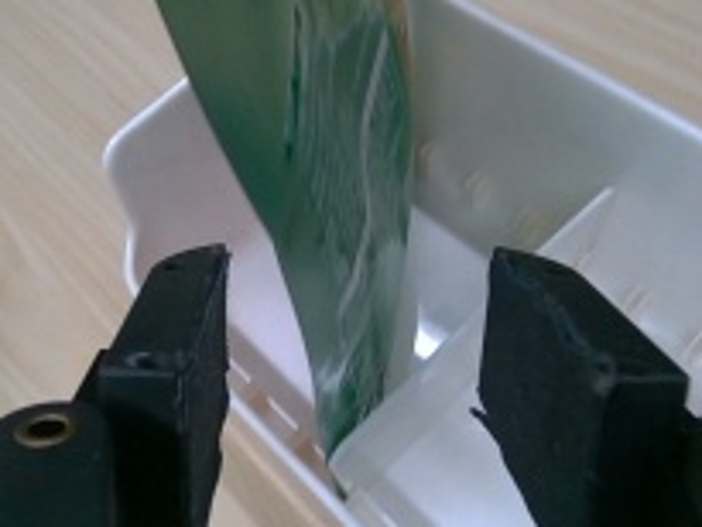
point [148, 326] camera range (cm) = 7.8
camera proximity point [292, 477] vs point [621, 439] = point [621, 439]
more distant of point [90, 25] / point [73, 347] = point [90, 25]
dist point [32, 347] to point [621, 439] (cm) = 28.2
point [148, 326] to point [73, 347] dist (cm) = 24.5
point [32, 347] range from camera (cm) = 30.4
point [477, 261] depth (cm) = 30.8
